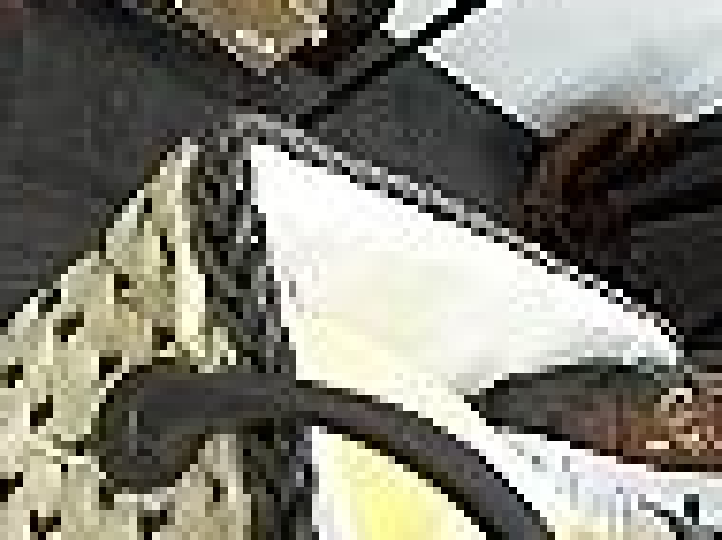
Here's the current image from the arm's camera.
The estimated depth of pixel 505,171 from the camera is 78 inches.
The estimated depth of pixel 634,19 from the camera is 64 inches.
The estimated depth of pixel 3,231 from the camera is 38 inches.
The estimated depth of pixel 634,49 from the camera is 67 inches.
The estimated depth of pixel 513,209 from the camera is 76 inches.
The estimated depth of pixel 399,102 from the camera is 67 inches.
